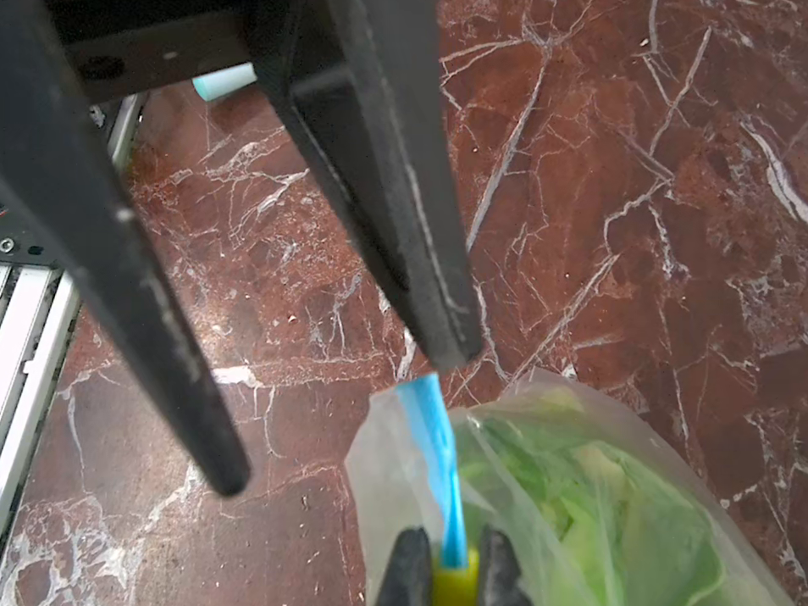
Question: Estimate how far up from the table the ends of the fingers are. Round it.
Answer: 0.29 metres

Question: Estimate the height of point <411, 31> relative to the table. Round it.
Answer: 0.33 metres

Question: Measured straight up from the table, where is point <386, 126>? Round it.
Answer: 0.32 metres

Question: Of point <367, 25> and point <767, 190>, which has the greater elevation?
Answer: Point <367, 25>

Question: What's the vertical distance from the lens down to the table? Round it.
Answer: 0.39 metres

